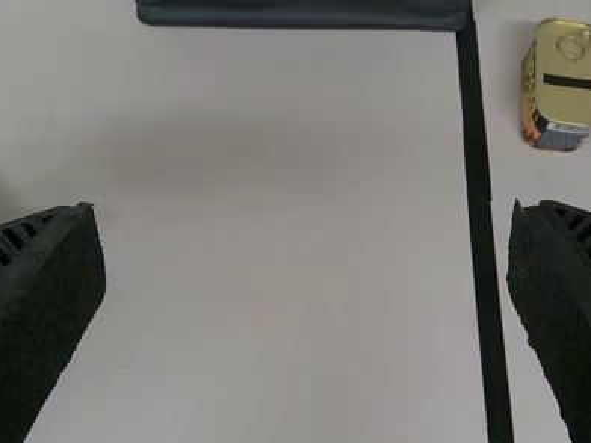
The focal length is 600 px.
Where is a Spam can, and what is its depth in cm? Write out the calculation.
Pixel: (564, 67)
Edge pixels: (564, 20), (564, 150)
Apparent size = 150 − 20 = 130 px
Physical size ≈ 10.9 cm
Distance = focal length × physical size ÷ apparent size = 600 × 10.9 ÷ 130 = 50.3 cm
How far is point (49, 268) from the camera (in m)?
0.093
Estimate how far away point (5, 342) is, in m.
0.080
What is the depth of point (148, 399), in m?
0.403
